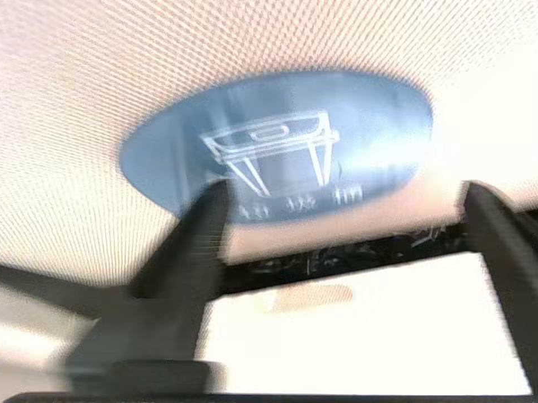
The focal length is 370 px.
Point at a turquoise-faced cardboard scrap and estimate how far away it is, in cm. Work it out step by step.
Position in the image: (315, 137)
Edge pixels: (122, 169), (431, 126)
Size in the image = sqrt((431 - 122)^2 + (169 - 126)^2) = 312 px
True size: about 10.7 cm
Distance = focal length * true size / size in the image = 370 * 10.7 / 312 = 12.7 cm
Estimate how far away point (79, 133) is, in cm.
10.4
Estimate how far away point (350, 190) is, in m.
0.16
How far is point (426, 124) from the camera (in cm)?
12.8
